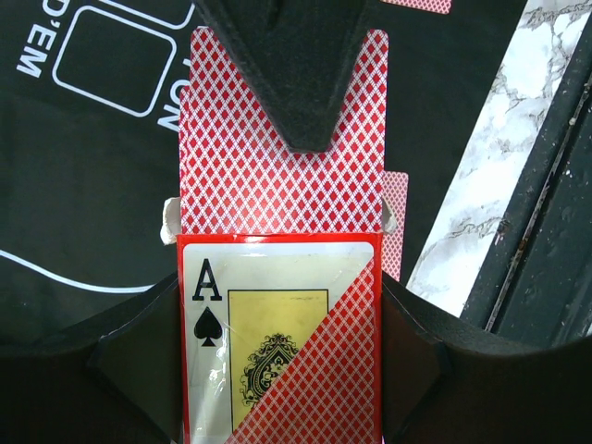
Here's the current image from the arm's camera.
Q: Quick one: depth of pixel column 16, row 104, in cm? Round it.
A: 31
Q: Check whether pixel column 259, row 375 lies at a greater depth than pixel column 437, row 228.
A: no
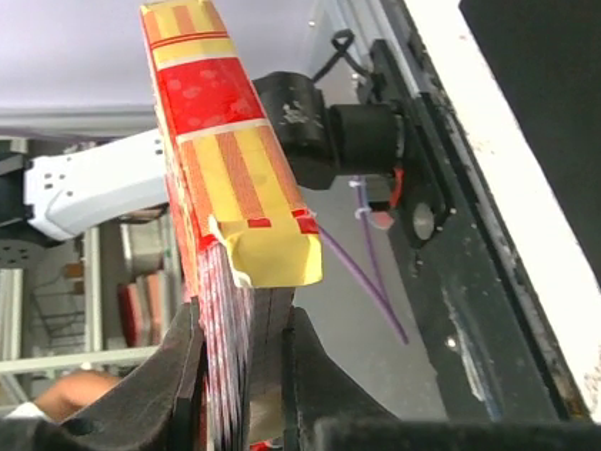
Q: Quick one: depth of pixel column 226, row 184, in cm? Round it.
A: 10
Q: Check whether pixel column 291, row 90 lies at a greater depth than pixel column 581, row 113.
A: yes
